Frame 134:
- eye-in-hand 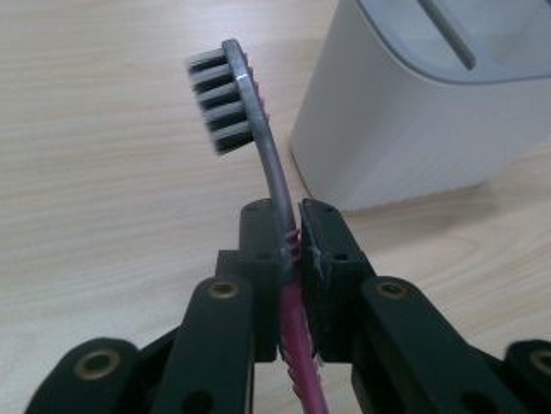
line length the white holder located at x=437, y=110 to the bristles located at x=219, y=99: 9.7 centimeters
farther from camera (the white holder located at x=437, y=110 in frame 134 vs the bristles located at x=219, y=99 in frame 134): The white holder
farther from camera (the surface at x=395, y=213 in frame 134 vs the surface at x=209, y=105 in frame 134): The surface at x=395, y=213 in frame 134
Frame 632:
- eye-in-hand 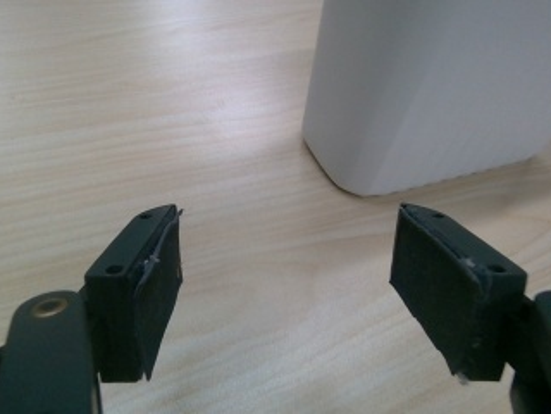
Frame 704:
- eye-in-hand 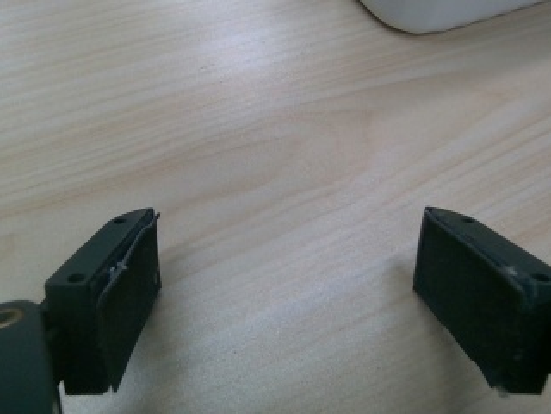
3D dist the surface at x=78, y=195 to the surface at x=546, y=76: 18.2 centimeters
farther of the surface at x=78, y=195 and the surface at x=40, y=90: The surface at x=40, y=90
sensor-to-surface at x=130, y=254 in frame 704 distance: 7.5 centimeters
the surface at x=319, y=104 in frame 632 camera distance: 19.1 centimeters
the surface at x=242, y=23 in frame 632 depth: 31.9 centimeters
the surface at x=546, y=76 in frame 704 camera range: 15.4 centimeters
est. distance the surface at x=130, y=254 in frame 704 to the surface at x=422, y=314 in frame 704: 7.9 centimeters
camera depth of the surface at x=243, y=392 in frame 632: 13.2 centimeters
